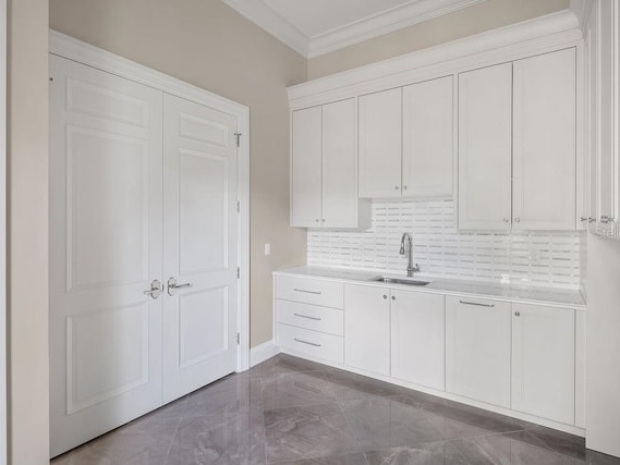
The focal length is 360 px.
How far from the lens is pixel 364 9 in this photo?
3.34 metres

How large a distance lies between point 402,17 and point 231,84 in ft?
5.57

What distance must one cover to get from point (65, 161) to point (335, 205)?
214 cm

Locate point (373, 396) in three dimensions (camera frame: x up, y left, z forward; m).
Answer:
(-1.24, -0.48, 2.75)

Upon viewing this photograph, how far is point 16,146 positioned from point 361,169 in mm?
2489

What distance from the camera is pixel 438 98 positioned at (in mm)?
2864

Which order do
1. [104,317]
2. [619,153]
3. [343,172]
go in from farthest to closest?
[343,172] → [104,317] → [619,153]

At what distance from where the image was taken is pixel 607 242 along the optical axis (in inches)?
80.4

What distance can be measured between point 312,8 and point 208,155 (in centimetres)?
172

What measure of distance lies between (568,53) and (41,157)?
9.92 ft

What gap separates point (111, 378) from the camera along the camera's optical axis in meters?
2.27

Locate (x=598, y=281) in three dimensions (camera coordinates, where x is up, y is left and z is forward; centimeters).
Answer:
(-28, -165, 208)

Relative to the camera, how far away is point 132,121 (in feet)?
7.71

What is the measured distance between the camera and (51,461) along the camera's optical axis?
200 cm

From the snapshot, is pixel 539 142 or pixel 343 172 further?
pixel 343 172

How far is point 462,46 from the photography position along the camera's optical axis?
2714 mm

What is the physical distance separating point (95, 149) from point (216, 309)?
1.48 m

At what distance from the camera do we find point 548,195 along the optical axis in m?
2.46

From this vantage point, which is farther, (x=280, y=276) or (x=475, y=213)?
(x=280, y=276)

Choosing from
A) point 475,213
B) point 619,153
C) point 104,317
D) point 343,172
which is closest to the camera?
point 619,153

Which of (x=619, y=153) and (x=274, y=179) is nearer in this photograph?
(x=619, y=153)

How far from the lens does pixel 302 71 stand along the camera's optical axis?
3952 millimetres

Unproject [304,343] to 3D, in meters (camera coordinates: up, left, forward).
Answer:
(-1.03, 0.05, 3.38)
